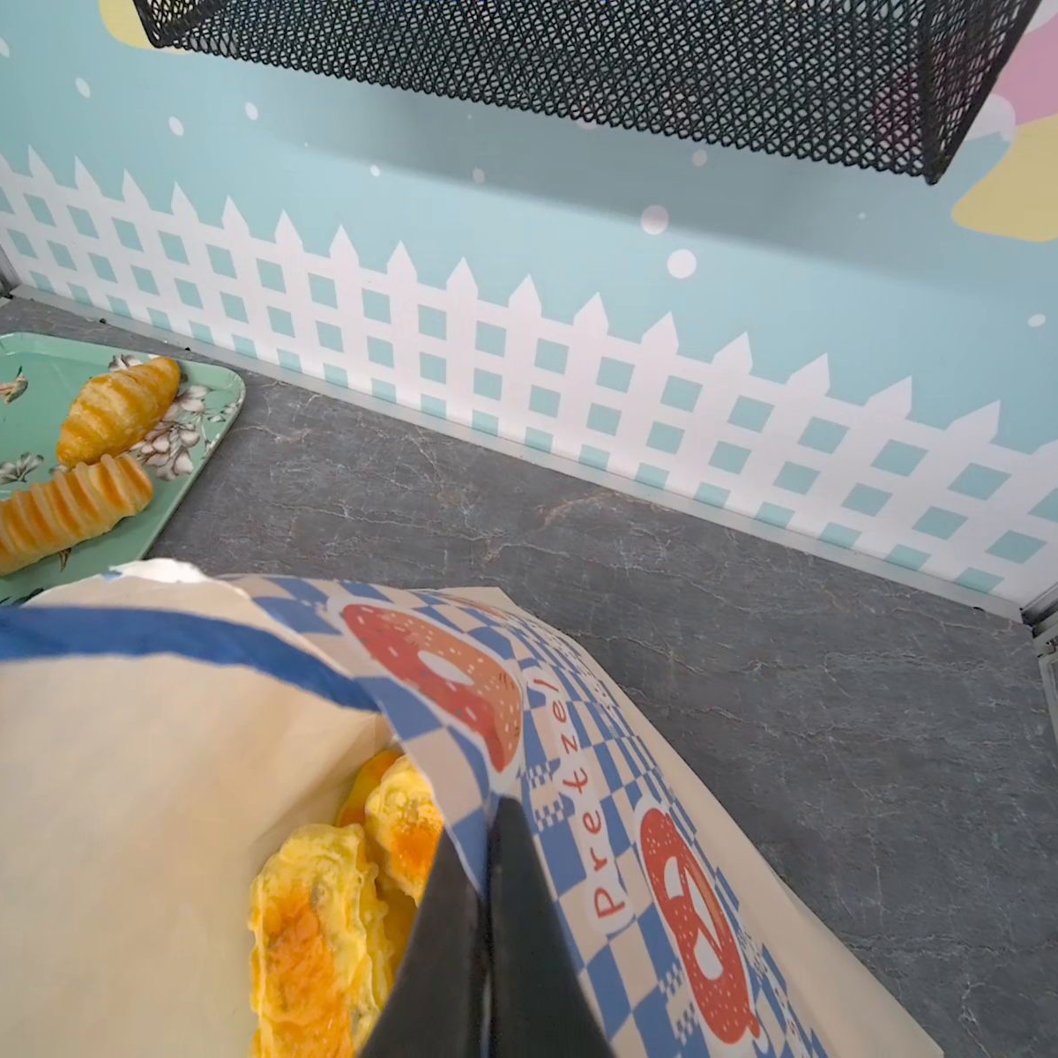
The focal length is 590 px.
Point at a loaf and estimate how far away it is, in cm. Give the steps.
Pixel: (70, 509)
Edges: (35, 485), (62, 550)
Apparent size = √((62 - 35)² + (550 - 485)²) = 70 px
True size ≈ 5.5 cm
Distance from the camera = focal length · true size / apparent size = 590 · 5.5 / 70 = 46.4 cm
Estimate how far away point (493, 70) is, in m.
0.263
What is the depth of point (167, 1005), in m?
0.242
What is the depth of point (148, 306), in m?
0.704
